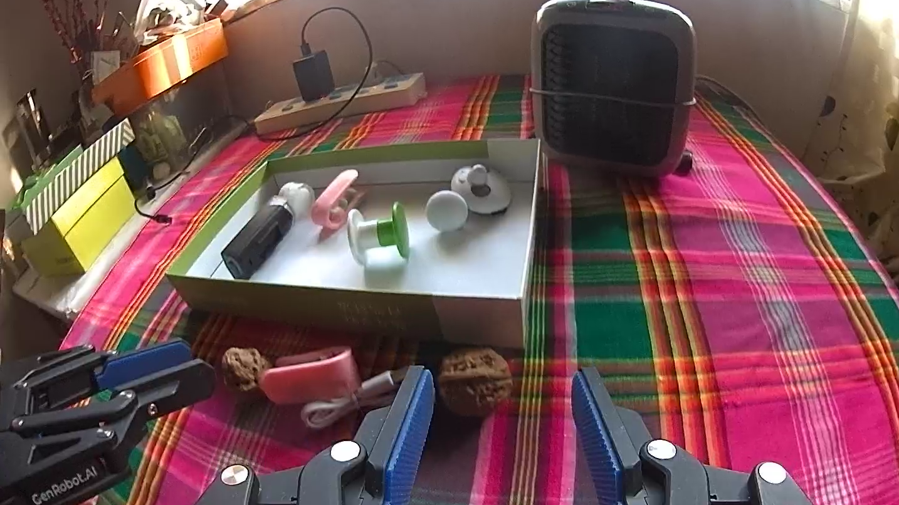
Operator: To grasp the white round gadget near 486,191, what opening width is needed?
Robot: Maybe 3.9 cm.
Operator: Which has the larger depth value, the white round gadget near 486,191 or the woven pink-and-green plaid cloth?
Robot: Looks like the white round gadget.
